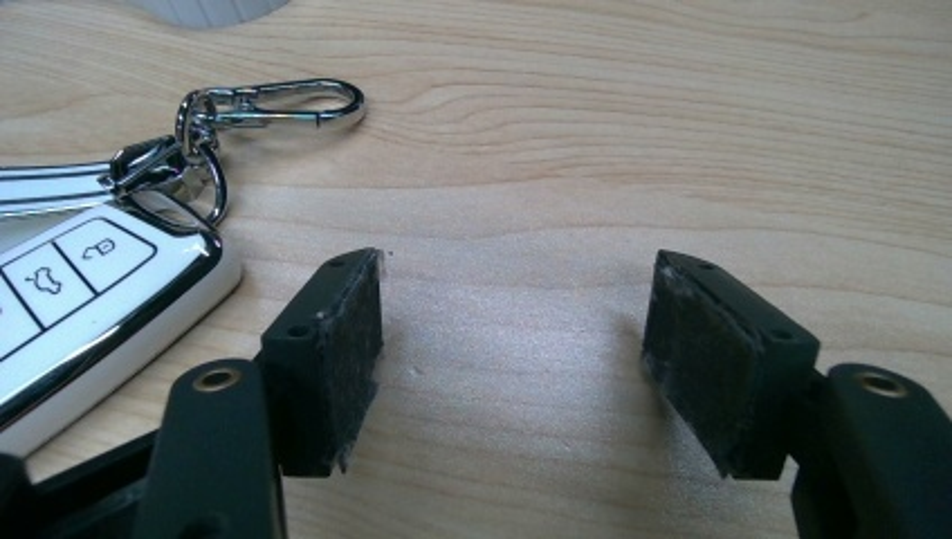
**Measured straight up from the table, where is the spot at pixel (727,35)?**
0.000 m

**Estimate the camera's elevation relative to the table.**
0.102 m

